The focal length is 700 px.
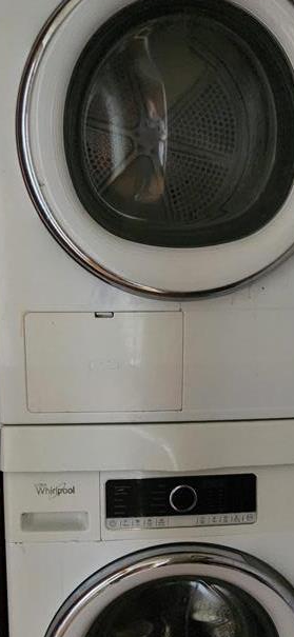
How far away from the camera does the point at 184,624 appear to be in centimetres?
123

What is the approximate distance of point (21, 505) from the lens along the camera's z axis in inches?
43.4

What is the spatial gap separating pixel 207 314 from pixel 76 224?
24 centimetres

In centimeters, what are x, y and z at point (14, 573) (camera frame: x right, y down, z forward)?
(-21, 41, 111)

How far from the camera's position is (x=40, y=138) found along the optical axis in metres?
1.01

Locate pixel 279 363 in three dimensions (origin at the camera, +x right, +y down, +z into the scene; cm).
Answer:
(21, 7, 112)

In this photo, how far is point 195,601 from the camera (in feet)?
3.99

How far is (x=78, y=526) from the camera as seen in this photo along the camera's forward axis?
111 cm

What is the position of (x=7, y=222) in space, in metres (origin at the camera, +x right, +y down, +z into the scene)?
(-0.21, -0.14, 1.06)

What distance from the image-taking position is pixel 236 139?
1.12 m

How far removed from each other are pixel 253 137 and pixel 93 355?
0.42 metres

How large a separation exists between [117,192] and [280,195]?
0.83 feet

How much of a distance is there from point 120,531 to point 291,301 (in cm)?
46

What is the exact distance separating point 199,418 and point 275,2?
24.5 inches

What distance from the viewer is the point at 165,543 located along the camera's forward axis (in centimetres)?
112

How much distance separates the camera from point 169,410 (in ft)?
3.64

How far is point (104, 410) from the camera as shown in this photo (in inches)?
43.2

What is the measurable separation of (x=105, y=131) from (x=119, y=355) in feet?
1.13
